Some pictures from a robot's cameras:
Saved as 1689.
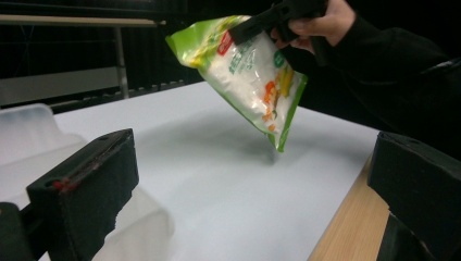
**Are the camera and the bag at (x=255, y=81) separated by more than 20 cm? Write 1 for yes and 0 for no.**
1

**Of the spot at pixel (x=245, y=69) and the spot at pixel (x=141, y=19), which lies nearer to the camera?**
the spot at pixel (x=245, y=69)

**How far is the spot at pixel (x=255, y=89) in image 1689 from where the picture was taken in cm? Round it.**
33 cm

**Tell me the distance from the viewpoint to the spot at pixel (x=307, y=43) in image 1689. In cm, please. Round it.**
36 cm

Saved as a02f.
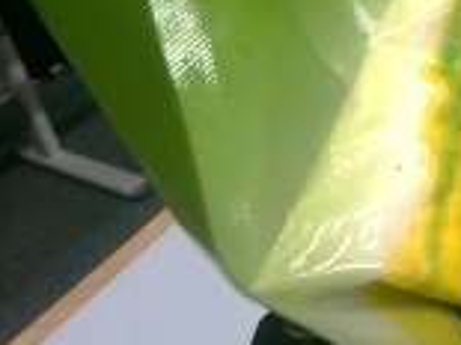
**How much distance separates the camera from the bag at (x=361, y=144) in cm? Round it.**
8 cm

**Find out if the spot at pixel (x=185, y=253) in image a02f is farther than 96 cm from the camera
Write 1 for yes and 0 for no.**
0

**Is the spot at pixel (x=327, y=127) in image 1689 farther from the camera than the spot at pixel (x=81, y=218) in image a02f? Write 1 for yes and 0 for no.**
0

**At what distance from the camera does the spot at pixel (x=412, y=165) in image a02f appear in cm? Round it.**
7 cm

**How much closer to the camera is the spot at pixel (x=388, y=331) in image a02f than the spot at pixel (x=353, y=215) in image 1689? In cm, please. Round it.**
24 cm

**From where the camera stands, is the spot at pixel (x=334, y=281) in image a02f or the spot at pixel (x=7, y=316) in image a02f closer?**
the spot at pixel (x=334, y=281) in image a02f

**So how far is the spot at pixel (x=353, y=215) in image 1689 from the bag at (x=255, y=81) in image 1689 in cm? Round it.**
22 cm

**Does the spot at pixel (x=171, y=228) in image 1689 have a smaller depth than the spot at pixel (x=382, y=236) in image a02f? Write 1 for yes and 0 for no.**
0

